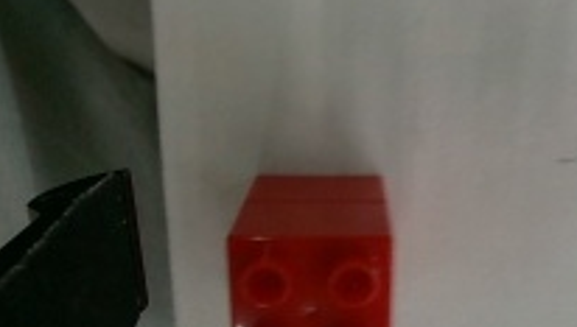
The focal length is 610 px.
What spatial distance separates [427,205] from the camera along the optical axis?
149 mm

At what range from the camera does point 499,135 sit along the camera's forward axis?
14.3 centimetres

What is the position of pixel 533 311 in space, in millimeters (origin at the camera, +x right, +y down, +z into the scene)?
(65, 40, 155)

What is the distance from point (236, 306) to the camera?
11.7cm

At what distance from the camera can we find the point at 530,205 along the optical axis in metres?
0.147

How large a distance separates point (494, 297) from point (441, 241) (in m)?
0.022

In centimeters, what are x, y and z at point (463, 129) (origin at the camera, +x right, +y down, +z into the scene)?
(4.2, -0.8, 14.3)

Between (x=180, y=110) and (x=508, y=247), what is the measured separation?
8.8cm

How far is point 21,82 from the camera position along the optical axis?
26.1 centimetres

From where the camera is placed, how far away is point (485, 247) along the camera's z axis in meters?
0.151

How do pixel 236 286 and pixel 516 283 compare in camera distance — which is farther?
pixel 516 283

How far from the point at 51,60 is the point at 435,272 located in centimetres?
19.5

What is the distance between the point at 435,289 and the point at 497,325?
21 mm

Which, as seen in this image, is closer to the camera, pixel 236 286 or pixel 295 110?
pixel 236 286

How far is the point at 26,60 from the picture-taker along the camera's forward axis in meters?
0.263

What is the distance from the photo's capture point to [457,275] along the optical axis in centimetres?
15.3
